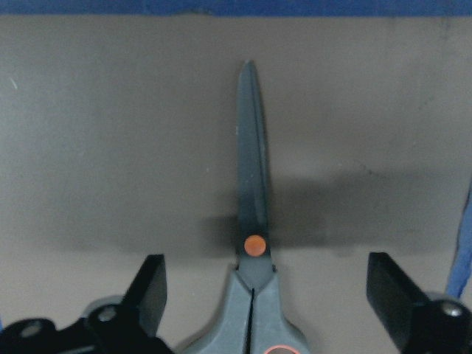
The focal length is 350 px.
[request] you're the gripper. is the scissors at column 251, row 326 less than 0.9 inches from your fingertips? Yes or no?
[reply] no
